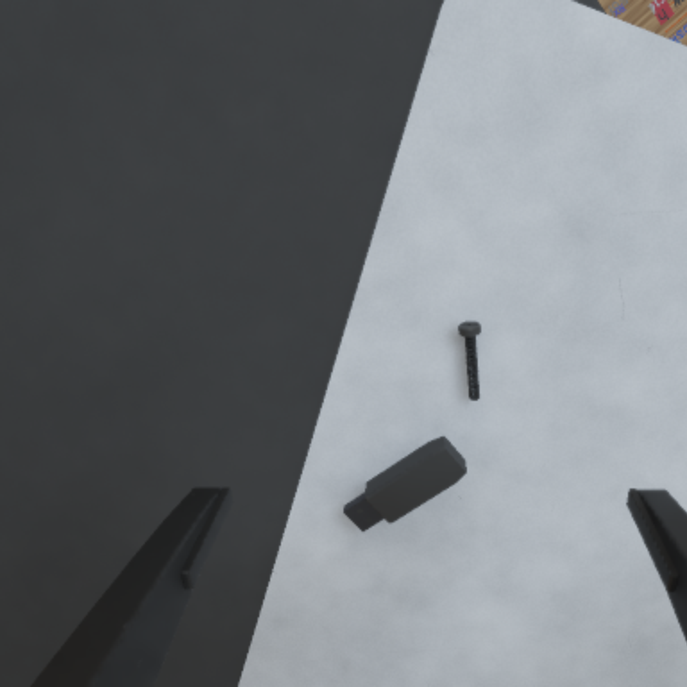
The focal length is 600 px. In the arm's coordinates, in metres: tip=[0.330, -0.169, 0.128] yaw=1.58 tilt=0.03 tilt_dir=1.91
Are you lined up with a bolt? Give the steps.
Bolt: at (471, 355)
Going straight down, the gripper lands at: (423, 359)
Error right in the image ≈ 0.016 m
Error up in the image ≈ 0.004 m
Image right, in the arm's axes = (cos(yaw), sin(yaw)) = (cos(1.58), sin(1.58)) = (-0.009, 1.000)
Image up, in the arm's axes = (-sin(yaw), cos(yaw)) = (-1.000, -0.009)
Move = error right × image right + error up × image up = 0.016 × (-0.009, 1.000) + 0.004 × (-1.000, -0.009) = (-0.004, 0.016) m
Target = tip + move = (0.330, -0.169) + (-0.004, 0.016) = (0.326, -0.153) m
Length of the move = √((-0.004)² + 0.016²) = 0.016 m
Lined up (within 0.02 m)? 0.016 < 0.02, so yes
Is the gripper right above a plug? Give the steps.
Plug: at (407, 483)
Going straight down, the gripper lands at: (423, 359)
Error right in the image ≈ -0.005 m
Error up in the image ≈ -0.045 m
Image right, in the arm's axes = (cos(yaw), sin(yaw)) = (cos(1.58), sin(1.58)) = (-0.009, 1.000)
Image up, in the arm's axes = (-sin(yaw), cos(yaw)) = (-1.000, -0.009)
Move = error right × image right + error up × image up = -0.005 × (-0.009, 1.000) + (-0.045) × (-1.000, -0.009) = (0.045, -0.005) m
Target = tip + move = (0.330, -0.169) + (0.045, -0.005) = (0.375, -0.174) m
Length of the move = √(0.045² + (-0.005)²) = 0.045 m
Lined up (within 0.02 m)? 0.045 ≥ 0.02, so no
